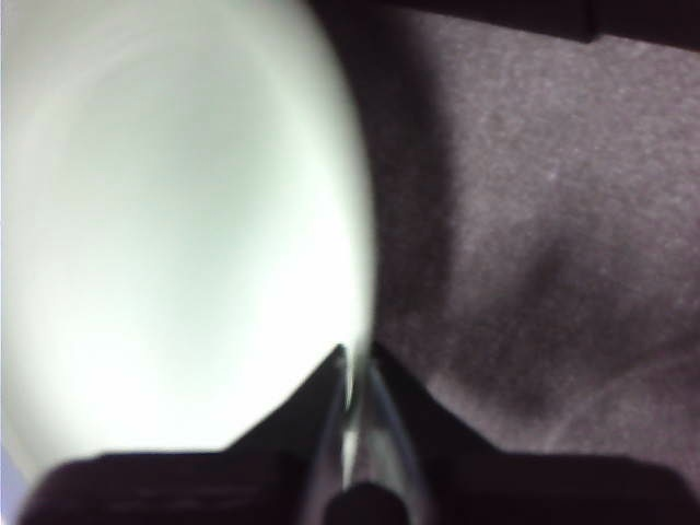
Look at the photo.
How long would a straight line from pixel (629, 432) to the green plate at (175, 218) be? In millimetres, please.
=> 144
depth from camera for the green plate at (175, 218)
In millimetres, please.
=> 166
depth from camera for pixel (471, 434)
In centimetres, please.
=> 8.6
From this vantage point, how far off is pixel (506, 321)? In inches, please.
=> 4.8
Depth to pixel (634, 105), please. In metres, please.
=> 0.107
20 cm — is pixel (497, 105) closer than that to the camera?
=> Yes
